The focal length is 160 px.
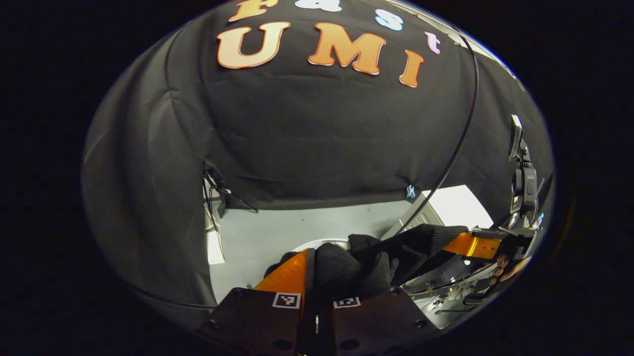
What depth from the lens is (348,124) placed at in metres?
0.734

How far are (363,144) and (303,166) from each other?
0.370m

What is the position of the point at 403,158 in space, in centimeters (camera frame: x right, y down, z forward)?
(59.1, -15.9, 95.0)

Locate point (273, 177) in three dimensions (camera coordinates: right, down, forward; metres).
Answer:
(-0.257, -0.012, 0.931)

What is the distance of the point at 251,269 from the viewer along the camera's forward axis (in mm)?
675

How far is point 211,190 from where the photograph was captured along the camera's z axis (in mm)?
794

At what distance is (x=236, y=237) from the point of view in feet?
2.704

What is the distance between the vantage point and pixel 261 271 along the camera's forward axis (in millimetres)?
680

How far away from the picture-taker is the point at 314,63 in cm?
47.2

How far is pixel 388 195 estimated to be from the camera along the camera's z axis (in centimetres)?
125.8

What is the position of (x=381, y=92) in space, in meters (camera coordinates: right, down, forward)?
(0.316, -0.480, 0.608)

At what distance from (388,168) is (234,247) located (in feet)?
3.761

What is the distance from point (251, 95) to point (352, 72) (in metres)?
0.447

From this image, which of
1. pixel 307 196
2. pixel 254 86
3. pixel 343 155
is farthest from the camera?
pixel 307 196

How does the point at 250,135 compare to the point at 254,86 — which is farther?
the point at 250,135

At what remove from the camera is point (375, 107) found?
672 millimetres

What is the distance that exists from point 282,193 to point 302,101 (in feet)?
2.253

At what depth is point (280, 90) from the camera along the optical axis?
0.551m

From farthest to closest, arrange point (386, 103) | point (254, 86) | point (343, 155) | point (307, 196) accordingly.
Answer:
point (307, 196) → point (343, 155) → point (386, 103) → point (254, 86)

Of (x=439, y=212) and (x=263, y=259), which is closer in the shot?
(x=439, y=212)

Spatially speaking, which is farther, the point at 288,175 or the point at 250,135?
the point at 288,175

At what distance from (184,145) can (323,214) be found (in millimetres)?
1001

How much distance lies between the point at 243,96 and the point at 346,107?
46.8 centimetres
